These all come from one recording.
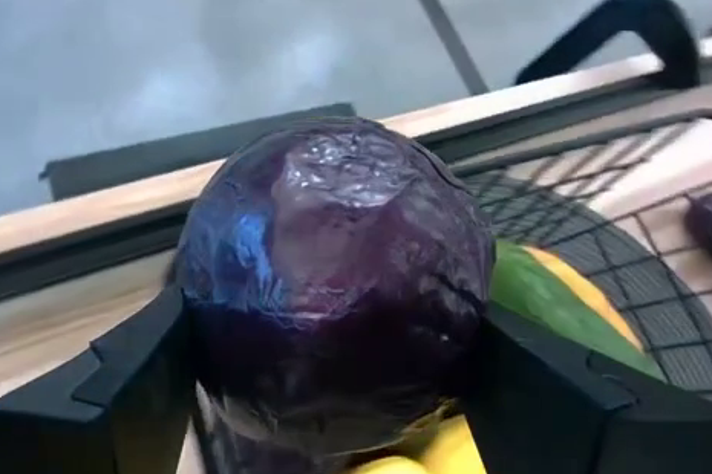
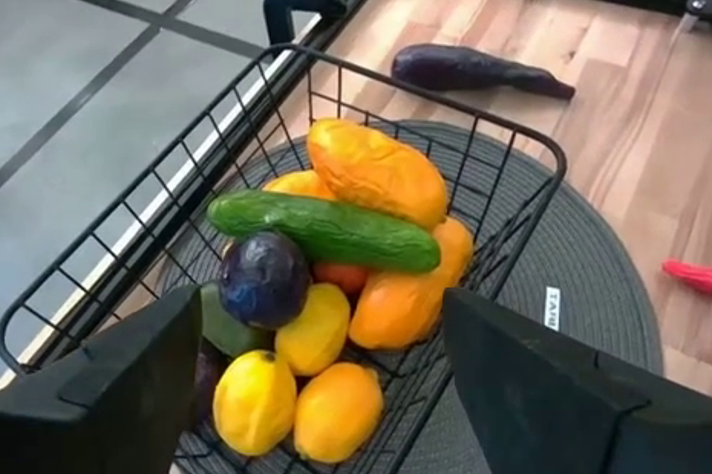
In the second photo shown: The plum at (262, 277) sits 12.0 in from the camera.
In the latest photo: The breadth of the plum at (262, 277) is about 2.1 in.
